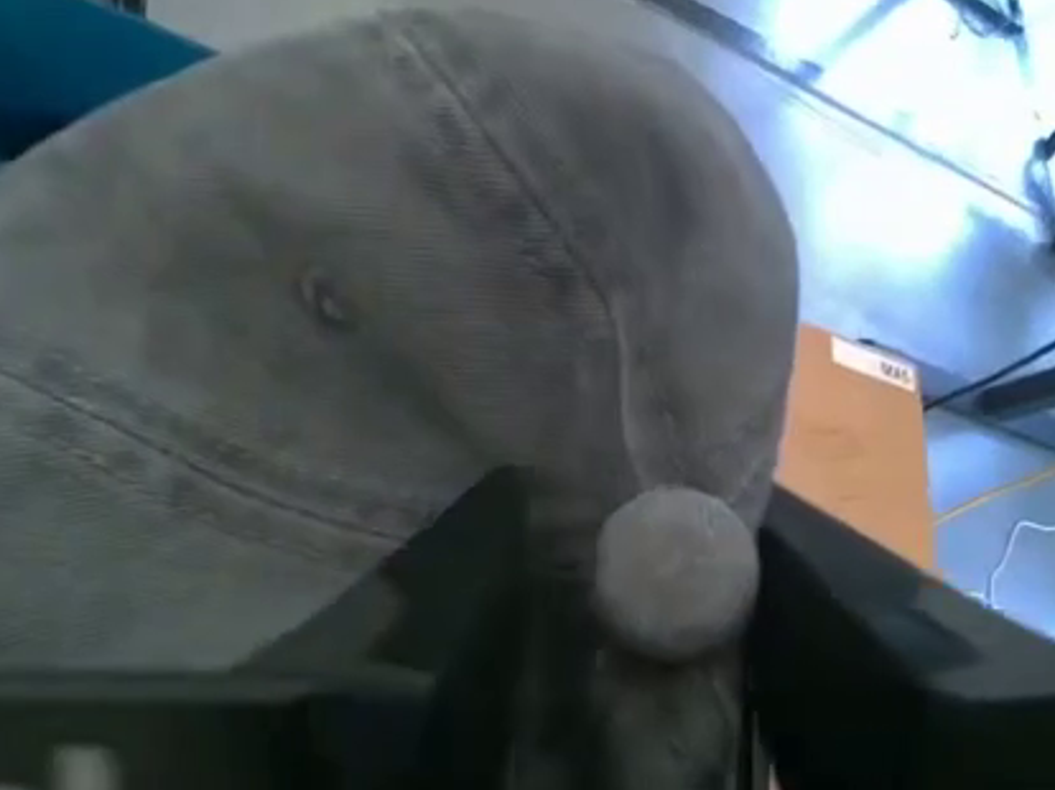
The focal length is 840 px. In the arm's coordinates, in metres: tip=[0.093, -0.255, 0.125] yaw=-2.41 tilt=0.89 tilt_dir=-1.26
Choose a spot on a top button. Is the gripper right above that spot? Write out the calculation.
Top button: pixel (676, 556)
Where the gripper would land: (636, 516)
Offset right in the picture ≈ -0.011 m, after correcting for the viewing angle (in raw pixels, the point is right of the landing spot)
Offset up in the picture ≈ -0.012 m
Picture right, in the arm's axes = (cos(yaw), sin(yaw)) = (cos(-2.41), sin(-2.41)) = (-0.744, -0.668)
Picture up, in the arm's axes = (-sin(yaw), cos(yaw)) = (0.668, -0.744)
Move = offset right · picture right + offset up · picture up = -0.011 · (-0.744, -0.668) + (-0.012) · (0.668, -0.744) = (0.000, 0.016) m
Target = tip + move = (0.093, -0.255) + (0.000, 0.016) = (0.093, -0.239) m
Distance to move = √(0.000² + 0.016²) = 0.016 m
Lined up (within 0.02 m)? 0.016 < 0.02, so yes
